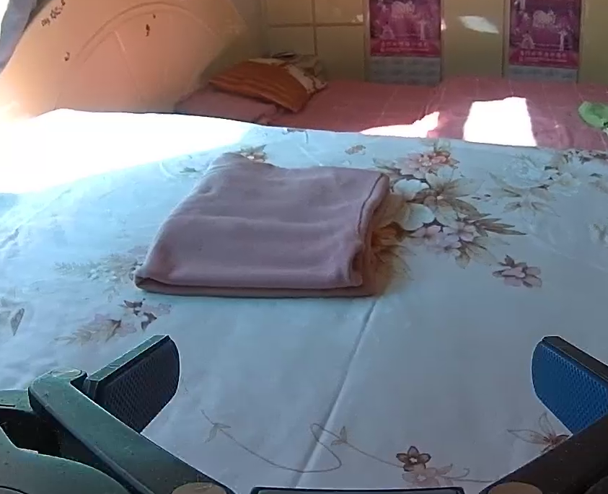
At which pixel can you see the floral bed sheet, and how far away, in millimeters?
[575, 275], 502 millimeters

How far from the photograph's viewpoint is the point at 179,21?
6.408 ft

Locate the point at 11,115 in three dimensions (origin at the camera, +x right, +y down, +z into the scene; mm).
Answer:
(-782, -329, 1242)

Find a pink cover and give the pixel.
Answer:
[430, 106]

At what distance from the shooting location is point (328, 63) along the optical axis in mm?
2854

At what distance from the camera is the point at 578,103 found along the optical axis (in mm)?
1815

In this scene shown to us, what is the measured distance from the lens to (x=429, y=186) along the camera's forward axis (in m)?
0.71

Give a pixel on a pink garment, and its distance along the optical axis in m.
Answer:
[279,232], 0.592 m

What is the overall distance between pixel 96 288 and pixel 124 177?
0.998 feet

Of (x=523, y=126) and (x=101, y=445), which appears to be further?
(x=523, y=126)

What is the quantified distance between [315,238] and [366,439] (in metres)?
0.26

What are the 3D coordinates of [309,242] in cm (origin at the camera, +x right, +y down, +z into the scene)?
(0.5, -0.5, 57.0)

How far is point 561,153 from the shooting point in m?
0.76

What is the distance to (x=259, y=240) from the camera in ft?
1.90

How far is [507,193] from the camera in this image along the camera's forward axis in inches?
26.52

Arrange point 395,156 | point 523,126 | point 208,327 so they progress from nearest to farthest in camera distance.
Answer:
point 208,327
point 395,156
point 523,126

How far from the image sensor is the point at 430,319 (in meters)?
0.47

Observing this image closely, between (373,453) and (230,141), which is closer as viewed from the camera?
(373,453)

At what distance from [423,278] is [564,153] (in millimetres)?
406

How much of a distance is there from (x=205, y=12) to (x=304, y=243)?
1.88 m
